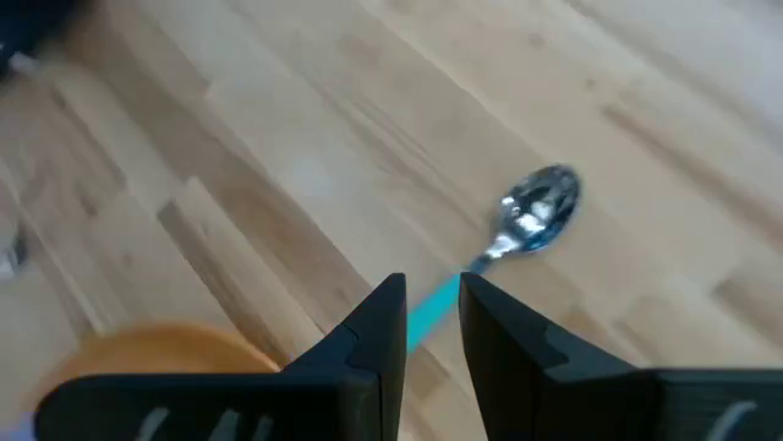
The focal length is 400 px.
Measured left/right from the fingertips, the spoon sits 7 centimetres right.
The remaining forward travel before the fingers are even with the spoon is 13 centimetres.
